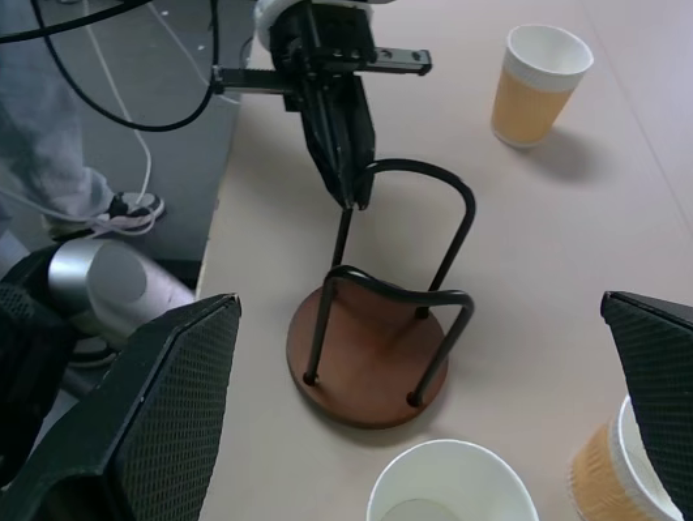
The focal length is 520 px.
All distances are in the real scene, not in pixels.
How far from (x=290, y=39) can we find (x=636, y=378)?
0.240 m

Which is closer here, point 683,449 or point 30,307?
point 683,449

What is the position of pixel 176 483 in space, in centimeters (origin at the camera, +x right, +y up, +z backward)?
(-2.3, -3.1, -7.1)

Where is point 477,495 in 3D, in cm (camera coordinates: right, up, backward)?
(6.4, -11.5, -24.8)

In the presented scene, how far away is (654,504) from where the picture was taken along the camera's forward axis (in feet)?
0.735

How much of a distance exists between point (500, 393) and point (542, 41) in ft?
1.016

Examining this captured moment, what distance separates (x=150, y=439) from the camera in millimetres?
65

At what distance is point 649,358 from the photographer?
85 mm

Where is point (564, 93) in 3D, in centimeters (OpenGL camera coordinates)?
(18.0, 13.8, -41.5)

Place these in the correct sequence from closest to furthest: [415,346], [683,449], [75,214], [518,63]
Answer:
[683,449] → [415,346] → [518,63] → [75,214]

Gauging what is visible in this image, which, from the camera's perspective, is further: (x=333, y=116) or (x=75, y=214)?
(x=75, y=214)

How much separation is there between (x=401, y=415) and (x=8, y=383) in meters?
0.279

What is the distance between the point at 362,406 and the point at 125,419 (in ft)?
0.827

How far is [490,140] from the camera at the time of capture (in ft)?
1.493

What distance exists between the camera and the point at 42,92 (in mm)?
910

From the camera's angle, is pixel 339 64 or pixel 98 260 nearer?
pixel 339 64

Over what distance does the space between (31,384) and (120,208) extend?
83.9cm

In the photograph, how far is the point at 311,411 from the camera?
305mm

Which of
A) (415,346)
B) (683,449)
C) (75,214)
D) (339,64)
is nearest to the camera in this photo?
(683,449)

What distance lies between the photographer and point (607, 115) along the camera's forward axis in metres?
0.491

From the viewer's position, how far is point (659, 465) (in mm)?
82

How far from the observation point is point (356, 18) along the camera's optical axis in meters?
0.267

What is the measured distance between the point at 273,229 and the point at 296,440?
15.3 cm
